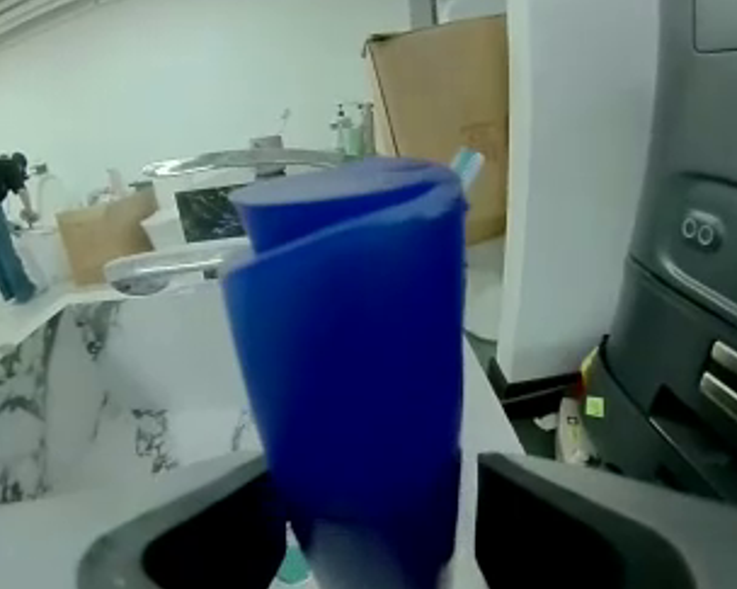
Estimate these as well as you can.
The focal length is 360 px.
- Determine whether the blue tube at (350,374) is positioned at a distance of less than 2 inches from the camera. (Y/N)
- N.
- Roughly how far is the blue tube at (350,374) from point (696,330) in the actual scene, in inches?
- 17.8 inches.
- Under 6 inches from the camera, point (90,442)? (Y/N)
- N.
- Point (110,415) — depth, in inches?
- 16.3 inches.
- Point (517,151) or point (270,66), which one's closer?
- Point (517,151).
